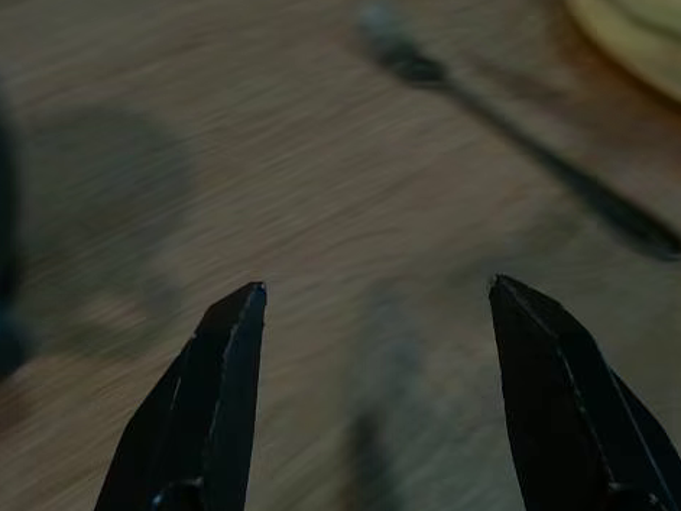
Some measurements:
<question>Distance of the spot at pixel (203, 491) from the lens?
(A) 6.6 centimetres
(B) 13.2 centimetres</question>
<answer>A</answer>
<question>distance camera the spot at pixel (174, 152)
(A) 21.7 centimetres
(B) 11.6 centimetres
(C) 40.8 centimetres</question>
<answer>A</answer>
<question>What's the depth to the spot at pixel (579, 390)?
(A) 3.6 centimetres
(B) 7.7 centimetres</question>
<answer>B</answer>
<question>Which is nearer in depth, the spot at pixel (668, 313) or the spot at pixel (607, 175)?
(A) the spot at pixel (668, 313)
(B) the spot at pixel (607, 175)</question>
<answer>A</answer>
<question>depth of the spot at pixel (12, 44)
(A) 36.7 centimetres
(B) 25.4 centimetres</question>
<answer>B</answer>
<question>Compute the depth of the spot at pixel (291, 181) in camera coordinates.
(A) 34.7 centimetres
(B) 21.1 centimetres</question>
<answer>B</answer>
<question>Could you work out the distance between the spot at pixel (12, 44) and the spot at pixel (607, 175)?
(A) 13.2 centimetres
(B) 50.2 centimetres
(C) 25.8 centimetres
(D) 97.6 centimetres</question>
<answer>C</answer>
